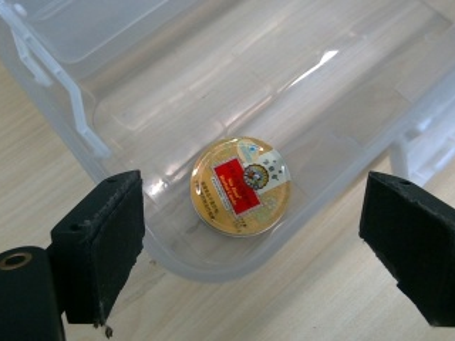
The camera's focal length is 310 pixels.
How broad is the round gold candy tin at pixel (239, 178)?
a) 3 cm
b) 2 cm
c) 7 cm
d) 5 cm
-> c) 7 cm
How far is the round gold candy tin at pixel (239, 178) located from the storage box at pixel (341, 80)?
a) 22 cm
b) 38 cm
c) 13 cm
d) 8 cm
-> c) 13 cm
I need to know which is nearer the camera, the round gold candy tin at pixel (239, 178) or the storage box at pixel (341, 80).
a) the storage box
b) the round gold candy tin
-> b) the round gold candy tin
